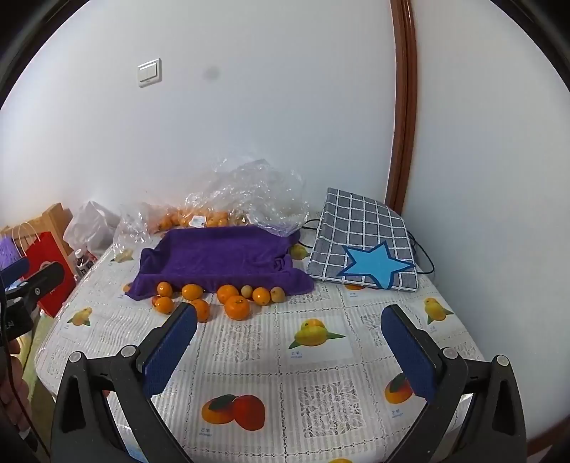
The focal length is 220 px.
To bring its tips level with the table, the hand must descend 20 cm.
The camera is 29 cm above the table.
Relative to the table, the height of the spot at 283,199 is 9 cm.
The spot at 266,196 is 9 cm above the table.
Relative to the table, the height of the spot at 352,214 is 6 cm.
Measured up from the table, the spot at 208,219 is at 3 cm.
